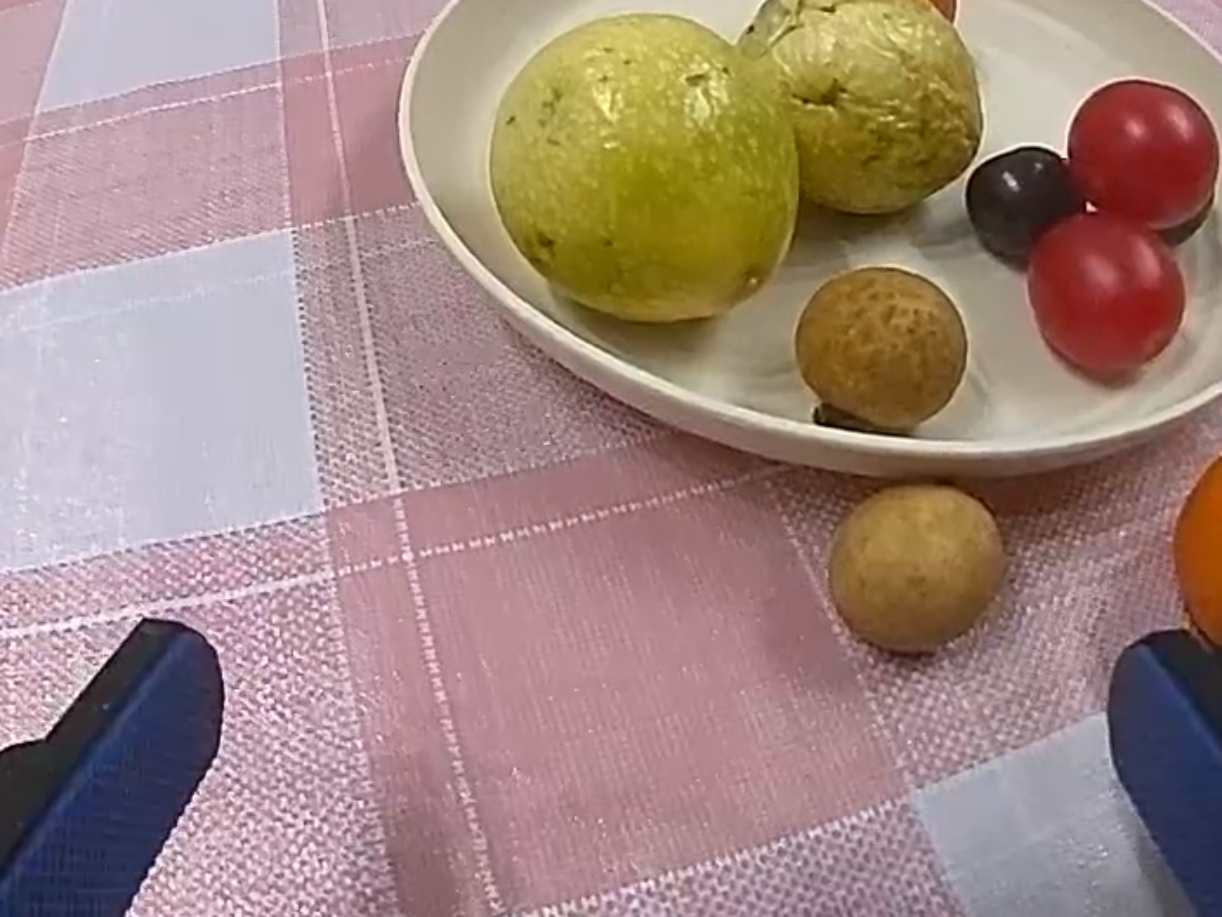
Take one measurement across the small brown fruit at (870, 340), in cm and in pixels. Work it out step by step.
Actual size ≈ 2.8 cm
Edges: (806, 308), (958, 384)
Apparent size = √((958 − 806)² + (384 − 308)²) = 170 px
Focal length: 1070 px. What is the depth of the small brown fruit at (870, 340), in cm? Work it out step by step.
Depth = focal length × actual size ÷ apparent size = 1070 × 2.8 ÷ 170 = 17.6 cm
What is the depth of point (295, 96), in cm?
25.4
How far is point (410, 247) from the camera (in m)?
0.216
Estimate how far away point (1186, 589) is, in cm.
14.9
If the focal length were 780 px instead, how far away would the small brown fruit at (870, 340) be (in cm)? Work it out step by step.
Depth = focal length × actual size ÷ apparent size = 780 × 2.8 ÷ 170 = 12.8 cm
